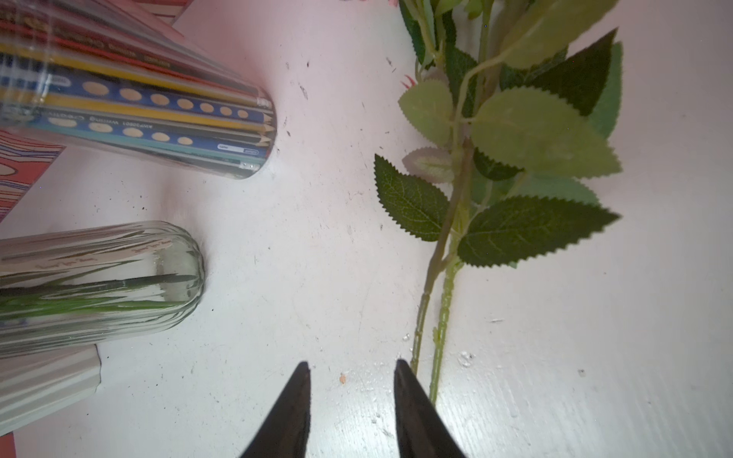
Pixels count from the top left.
### What is the distance between the camera and the point at x=362, y=195? A rough figure will do. Spell it out.
nineteen centimetres

### Compute the depth of the point at x=535, y=205 in camera coordinates. A rough figure will do. Spell it out.
nine centimetres

### closest to cam between the point at x=204, y=186 and the point at x=653, y=164?
the point at x=653, y=164

